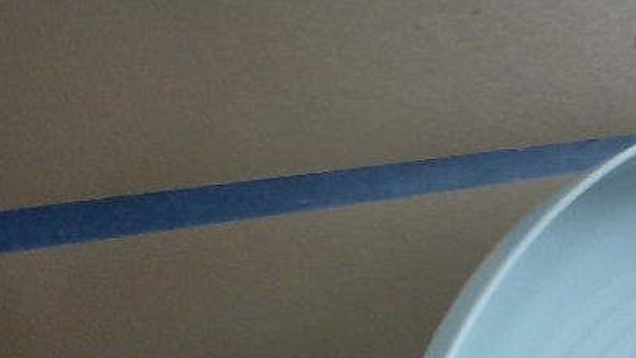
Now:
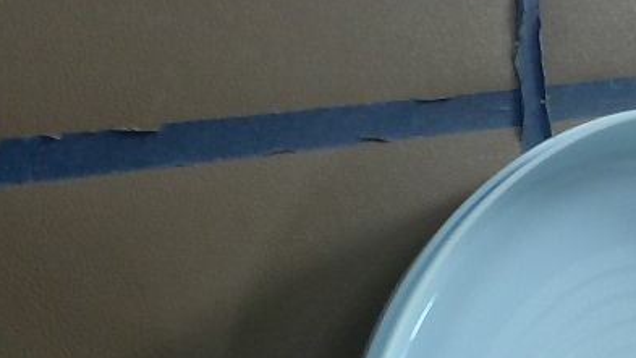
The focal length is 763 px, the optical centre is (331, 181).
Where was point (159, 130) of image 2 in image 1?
out of view
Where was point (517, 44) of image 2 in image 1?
out of view
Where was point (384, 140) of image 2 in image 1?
out of view
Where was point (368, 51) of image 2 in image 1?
out of view
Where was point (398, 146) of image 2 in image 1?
out of view
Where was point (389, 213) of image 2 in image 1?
out of view
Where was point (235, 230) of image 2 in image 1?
out of view
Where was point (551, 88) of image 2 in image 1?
out of view
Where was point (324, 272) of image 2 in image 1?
out of view
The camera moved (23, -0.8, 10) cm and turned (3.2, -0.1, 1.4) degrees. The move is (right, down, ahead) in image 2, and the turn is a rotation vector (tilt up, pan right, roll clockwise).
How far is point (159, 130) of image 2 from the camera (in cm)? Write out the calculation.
Match in image 1: out of view, so can't triangulate
Depth ≈ 17.1 cm
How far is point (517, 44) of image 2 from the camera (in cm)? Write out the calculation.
Match in image 1: out of view, so can't triangulate
Depth ≈ 20.2 cm
